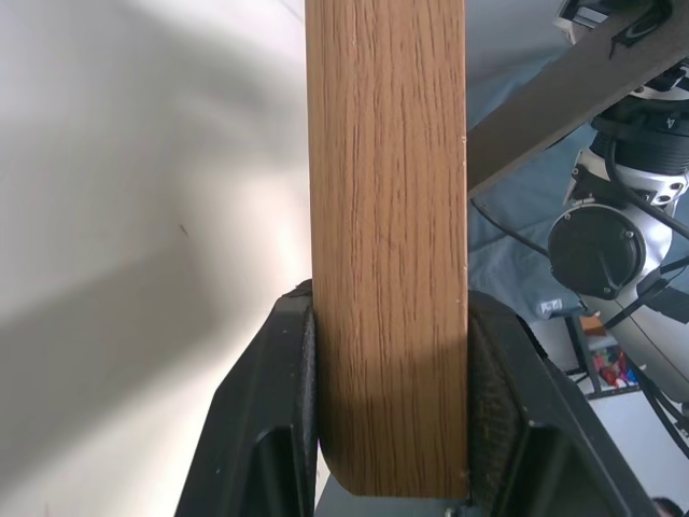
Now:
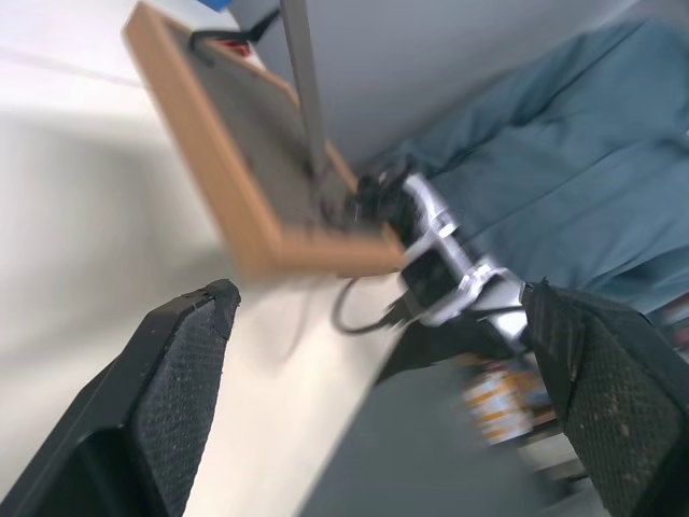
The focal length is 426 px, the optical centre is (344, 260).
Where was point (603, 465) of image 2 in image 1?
on the gripper
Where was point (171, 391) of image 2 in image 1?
on the gripper
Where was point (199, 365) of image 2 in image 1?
on the gripper
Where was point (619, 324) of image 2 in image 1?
on the gripper
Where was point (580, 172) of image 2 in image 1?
hidden
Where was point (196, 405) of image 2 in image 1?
on the gripper
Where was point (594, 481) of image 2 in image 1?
on the gripper
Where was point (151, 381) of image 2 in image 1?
on the gripper
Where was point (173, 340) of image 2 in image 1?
on the gripper
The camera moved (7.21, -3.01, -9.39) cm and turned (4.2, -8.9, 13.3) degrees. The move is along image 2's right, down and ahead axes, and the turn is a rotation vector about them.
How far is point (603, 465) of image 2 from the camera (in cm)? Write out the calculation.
Match in image 1: it moves with the camera, so can't triangulate
Depth ≈ 7.1 cm
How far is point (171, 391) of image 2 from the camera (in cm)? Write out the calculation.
Match in image 1: it moves with the camera, so can't triangulate
Depth ≈ 6.8 cm
